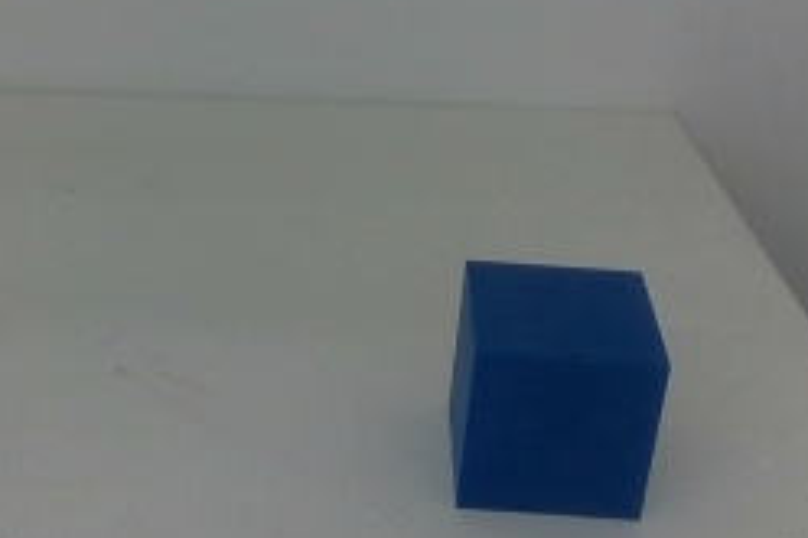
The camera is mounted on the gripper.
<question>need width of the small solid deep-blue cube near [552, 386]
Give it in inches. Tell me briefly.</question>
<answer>It measures about 2.1 inches.</answer>
